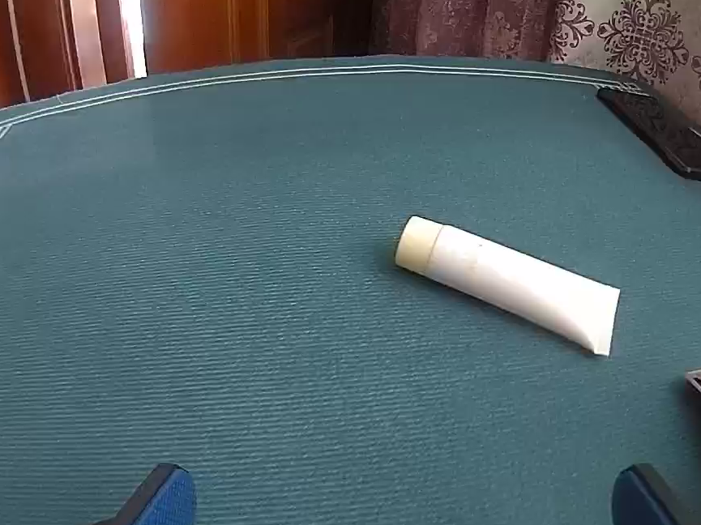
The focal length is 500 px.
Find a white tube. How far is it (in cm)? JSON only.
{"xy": [576, 306], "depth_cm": 20.3}
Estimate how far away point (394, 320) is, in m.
0.20
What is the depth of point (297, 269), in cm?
22.0
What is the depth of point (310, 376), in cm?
18.2
